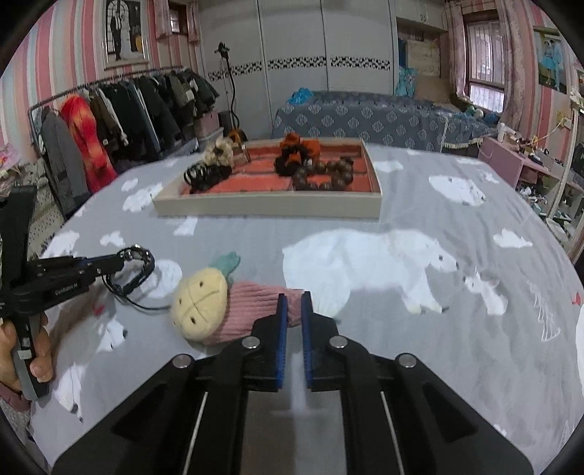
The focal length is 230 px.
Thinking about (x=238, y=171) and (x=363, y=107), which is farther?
(x=363, y=107)

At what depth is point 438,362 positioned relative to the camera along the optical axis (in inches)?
4.79

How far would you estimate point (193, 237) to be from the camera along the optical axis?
0.271 m

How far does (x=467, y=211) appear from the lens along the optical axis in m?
0.249

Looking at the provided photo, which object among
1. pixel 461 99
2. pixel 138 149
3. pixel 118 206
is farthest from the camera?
pixel 461 99

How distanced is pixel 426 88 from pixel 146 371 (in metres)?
4.028

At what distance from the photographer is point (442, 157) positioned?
1.336 feet

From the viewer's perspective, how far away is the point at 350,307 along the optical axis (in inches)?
6.85

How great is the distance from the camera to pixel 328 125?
141.2 centimetres

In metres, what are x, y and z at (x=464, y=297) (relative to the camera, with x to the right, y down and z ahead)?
(0.158, 0.053, 0.157)

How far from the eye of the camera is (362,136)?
1.430 meters

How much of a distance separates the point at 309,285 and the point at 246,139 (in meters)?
3.503

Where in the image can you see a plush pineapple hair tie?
[199,304]

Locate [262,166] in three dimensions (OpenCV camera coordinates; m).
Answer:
(-0.059, -0.145, 0.423)

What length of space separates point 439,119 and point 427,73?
2.285m

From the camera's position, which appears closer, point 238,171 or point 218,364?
point 218,364

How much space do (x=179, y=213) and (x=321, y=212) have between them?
0.691 feet

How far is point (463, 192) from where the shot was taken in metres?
0.287
